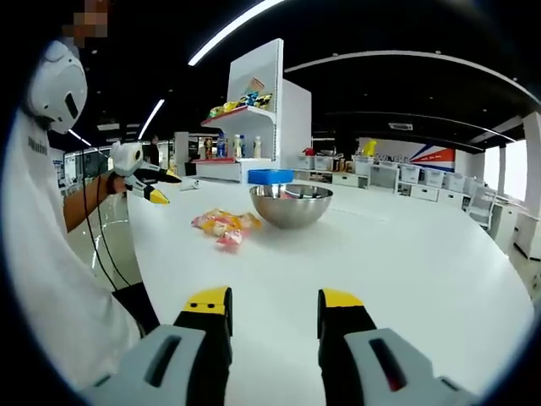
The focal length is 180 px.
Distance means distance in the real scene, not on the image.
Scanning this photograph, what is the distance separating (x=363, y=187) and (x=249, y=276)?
8.039 feet

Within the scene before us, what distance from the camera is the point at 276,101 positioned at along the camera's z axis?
1259 millimetres

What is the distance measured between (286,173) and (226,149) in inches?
21.52

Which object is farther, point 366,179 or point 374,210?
point 366,179

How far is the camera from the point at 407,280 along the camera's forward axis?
0.208m

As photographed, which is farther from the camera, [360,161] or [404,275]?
[360,161]

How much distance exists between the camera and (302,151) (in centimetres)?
352.9

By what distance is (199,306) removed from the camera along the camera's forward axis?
0.077 m

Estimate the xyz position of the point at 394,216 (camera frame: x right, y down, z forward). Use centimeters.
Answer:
(39.9, 4.7, 52.3)

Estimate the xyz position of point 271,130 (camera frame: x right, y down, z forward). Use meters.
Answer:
(-0.055, -0.570, 1.317)

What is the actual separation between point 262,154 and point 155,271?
128.4cm

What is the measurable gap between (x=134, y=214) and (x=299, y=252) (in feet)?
1.873

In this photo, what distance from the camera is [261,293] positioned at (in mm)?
210

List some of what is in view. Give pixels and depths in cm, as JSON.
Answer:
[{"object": "marshmallows", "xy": [224, 227], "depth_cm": 37.2}, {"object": "blue bin", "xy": [269, 176], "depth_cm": 107.9}, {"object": "bowl", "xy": [292, 203], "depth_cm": 33.8}]

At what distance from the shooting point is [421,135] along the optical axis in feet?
14.539

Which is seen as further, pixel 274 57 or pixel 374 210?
pixel 274 57

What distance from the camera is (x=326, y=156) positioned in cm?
267.6

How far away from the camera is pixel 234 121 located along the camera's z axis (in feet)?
4.404
